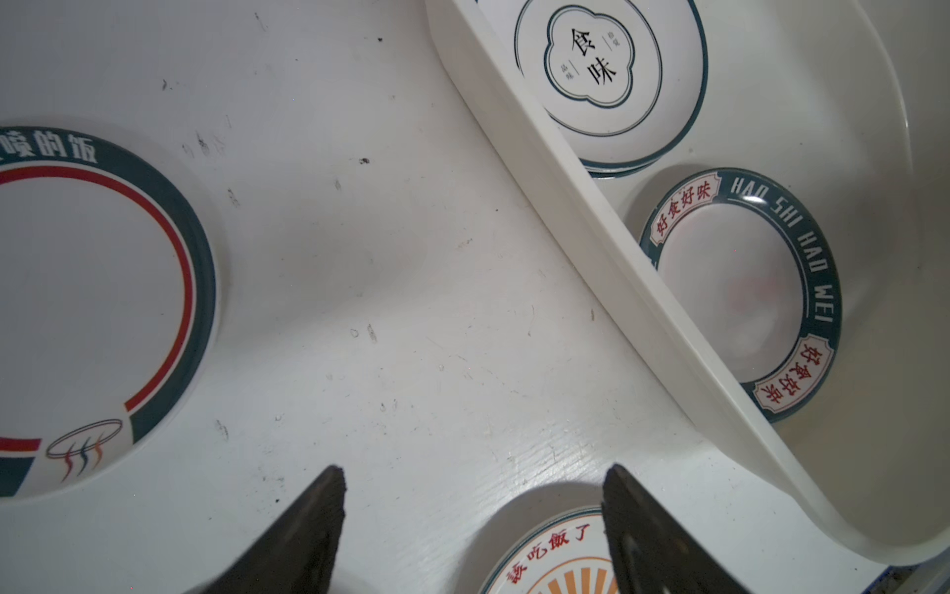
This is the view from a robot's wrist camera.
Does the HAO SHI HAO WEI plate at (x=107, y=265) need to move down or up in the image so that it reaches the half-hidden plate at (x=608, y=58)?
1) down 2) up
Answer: 2
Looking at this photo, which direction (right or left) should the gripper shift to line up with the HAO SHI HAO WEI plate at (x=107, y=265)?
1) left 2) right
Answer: 1
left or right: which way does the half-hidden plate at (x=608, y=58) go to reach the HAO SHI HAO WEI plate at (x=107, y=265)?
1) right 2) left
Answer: 2
